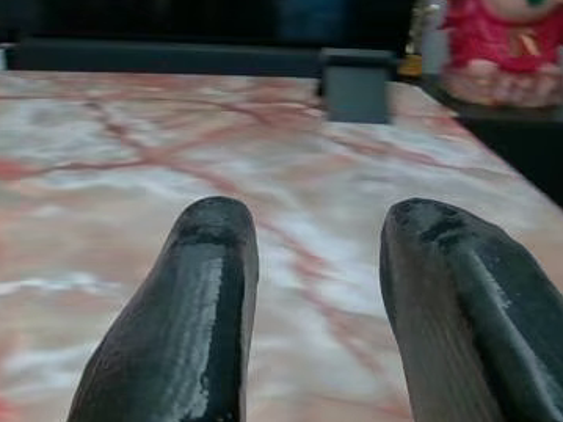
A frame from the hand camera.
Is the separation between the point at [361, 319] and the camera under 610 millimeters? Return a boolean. True
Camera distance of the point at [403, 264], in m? It's 0.093 meters away.
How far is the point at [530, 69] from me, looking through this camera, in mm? 1461 millimeters or so.
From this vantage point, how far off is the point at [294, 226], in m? The point at [294, 226] sits about 0.407 meters away.
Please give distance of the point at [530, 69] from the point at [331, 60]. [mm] Approximately 928 millimeters.
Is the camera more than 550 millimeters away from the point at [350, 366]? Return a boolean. False
